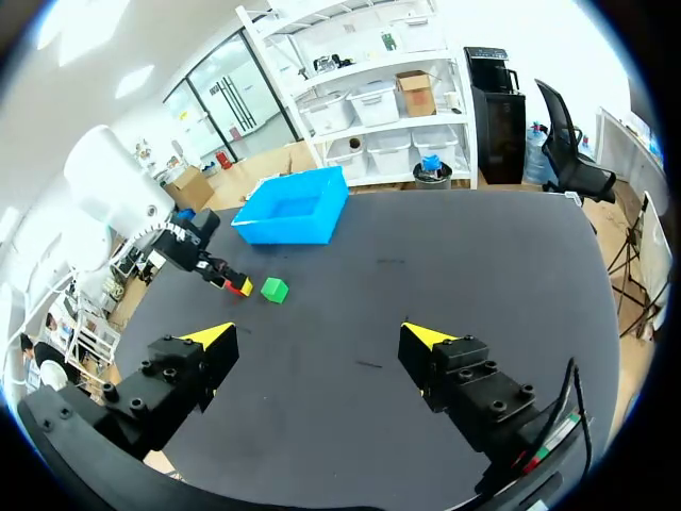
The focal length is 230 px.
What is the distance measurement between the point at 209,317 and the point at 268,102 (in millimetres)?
3652

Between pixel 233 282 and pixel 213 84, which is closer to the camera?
pixel 233 282

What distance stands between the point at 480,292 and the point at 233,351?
0.941 feet

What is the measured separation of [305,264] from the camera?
0.41 metres

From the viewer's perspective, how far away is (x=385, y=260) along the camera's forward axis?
344 millimetres

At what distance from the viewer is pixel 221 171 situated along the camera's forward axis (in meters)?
4.02

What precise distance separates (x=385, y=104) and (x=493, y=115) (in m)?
0.72

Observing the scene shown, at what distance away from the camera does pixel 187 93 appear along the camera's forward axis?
3.01 m

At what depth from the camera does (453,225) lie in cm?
33.4

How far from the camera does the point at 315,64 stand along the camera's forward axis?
3.612 ft

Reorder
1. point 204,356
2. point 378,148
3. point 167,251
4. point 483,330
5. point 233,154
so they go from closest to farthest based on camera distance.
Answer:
point 204,356 → point 483,330 → point 167,251 → point 378,148 → point 233,154

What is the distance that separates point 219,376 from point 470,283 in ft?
0.98

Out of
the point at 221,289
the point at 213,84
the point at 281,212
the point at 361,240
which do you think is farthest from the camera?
the point at 213,84

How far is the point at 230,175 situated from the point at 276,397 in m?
4.00

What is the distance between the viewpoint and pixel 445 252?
0.31 m

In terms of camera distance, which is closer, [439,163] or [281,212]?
[281,212]

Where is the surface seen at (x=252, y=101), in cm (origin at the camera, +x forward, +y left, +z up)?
(300.8, 124.9, 244.1)

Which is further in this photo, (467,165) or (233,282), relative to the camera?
(467,165)

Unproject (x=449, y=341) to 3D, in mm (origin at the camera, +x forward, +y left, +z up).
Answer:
(76, -49, -37)

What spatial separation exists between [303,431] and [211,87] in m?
4.61

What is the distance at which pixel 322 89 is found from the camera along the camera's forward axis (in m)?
1.55

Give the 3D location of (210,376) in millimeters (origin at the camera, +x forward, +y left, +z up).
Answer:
(72, 48, -52)

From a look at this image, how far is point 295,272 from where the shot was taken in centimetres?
40.2
